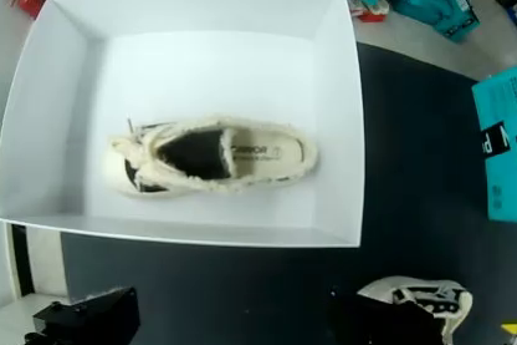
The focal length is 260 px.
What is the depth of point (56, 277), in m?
1.102
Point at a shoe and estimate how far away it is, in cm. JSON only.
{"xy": [225, 156], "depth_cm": 26.1}
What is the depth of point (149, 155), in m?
0.255
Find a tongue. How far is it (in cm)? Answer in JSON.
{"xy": [200, 156], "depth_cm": 28.0}
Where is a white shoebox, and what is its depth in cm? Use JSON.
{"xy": [183, 41], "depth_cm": 33.8}
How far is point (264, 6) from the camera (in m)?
0.275
